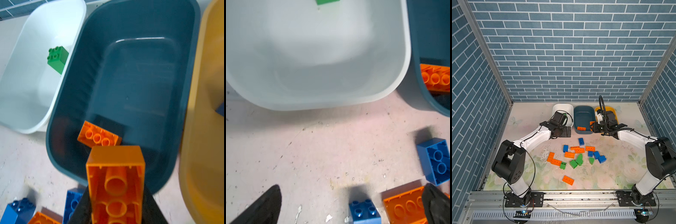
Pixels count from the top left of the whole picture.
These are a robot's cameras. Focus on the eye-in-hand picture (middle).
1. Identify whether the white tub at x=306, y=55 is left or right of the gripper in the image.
left
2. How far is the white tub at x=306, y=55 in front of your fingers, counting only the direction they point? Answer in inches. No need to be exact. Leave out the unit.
5
